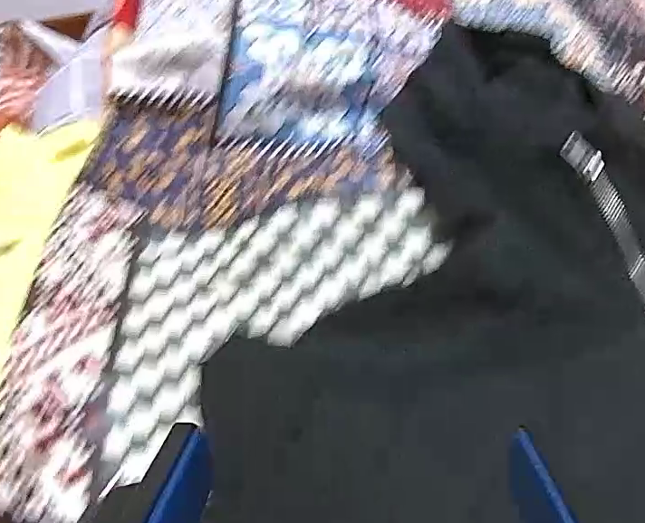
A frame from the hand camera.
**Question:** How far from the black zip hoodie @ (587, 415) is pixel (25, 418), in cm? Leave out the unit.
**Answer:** 30.6

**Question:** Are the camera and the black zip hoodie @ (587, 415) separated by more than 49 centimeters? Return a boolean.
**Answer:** False

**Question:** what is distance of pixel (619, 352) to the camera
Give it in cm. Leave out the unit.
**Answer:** 26.7

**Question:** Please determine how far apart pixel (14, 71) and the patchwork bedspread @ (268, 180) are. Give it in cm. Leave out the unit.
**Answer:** 60.9

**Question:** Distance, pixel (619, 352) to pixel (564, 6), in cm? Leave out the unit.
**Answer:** 49.4

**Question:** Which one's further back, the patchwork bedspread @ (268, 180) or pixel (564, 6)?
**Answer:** pixel (564, 6)

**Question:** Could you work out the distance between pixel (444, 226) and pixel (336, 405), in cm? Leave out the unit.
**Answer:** 14.1

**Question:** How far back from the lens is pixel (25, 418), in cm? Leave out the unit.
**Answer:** 28.3

